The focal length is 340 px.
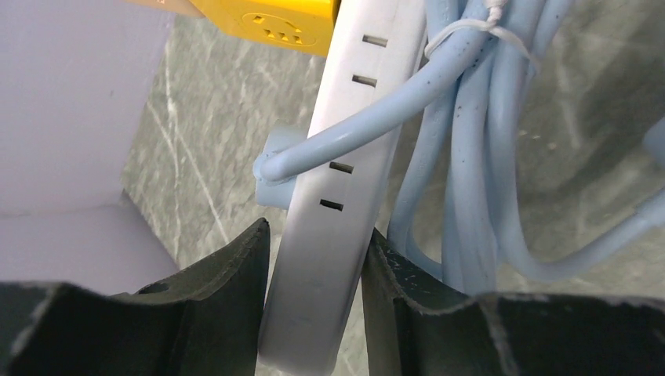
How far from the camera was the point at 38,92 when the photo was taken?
295 mm

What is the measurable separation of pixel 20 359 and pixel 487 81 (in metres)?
0.104

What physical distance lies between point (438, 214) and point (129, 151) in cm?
36.2

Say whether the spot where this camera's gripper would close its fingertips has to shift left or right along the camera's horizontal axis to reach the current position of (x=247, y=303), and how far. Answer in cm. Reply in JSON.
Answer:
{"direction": "left", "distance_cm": 2.0}

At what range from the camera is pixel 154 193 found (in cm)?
37.6

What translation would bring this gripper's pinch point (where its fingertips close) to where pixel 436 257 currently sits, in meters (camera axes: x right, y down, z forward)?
(0.072, 0.025, 0.065)

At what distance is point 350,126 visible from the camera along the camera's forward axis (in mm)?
92

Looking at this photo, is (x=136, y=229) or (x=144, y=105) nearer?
(x=144, y=105)

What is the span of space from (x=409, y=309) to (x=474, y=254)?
0.132 feet

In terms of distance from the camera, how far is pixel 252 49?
0.279 m

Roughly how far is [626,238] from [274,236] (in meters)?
0.226

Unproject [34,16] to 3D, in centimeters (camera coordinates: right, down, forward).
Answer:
(-22.9, -13.4, 25.8)

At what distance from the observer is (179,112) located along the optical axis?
0.338 meters

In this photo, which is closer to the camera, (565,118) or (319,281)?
(319,281)

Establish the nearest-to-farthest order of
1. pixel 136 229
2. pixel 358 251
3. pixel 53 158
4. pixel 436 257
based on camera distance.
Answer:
1. pixel 358 251
2. pixel 436 257
3. pixel 53 158
4. pixel 136 229

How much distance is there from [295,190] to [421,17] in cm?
6.6

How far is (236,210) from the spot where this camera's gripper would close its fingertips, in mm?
178

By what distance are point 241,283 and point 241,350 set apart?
21 mm

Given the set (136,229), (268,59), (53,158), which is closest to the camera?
(268,59)

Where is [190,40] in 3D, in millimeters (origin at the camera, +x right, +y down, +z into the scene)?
(-133, -142, 319)

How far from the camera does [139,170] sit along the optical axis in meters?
0.388

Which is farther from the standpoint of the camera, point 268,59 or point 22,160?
point 22,160

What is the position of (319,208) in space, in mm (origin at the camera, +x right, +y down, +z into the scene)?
(-4, 6, 111)

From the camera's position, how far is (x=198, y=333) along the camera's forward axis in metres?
0.067

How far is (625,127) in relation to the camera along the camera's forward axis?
160 mm

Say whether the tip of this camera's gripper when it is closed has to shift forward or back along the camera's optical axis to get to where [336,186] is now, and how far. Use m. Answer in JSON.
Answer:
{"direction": "back", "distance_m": 0.040}

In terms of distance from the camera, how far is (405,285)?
0.268 ft
